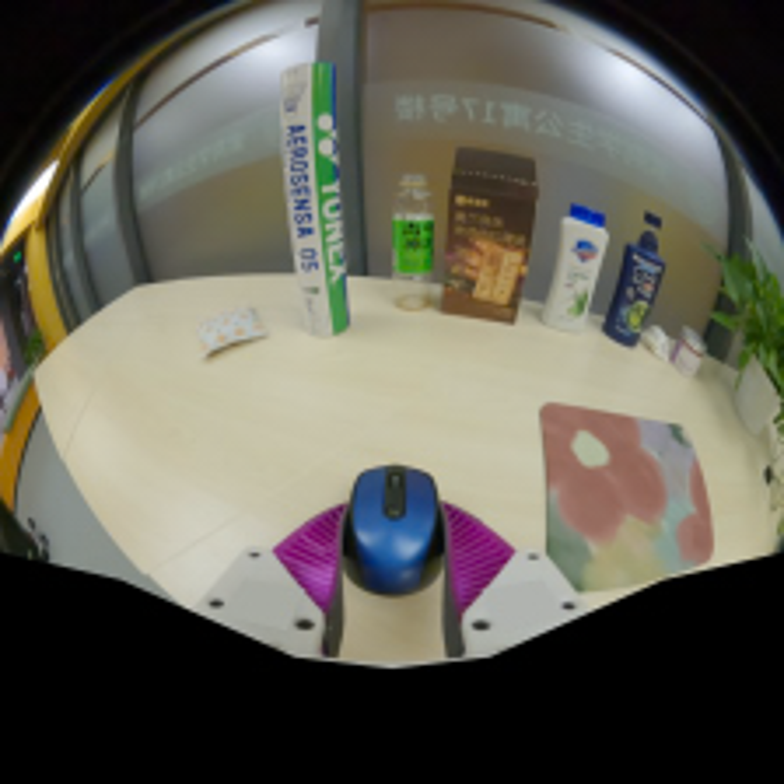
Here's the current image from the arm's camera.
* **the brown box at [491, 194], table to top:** 0.24 m
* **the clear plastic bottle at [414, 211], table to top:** 0.19 m
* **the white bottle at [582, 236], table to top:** 0.19 m
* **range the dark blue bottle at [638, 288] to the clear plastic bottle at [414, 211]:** 0.37 m
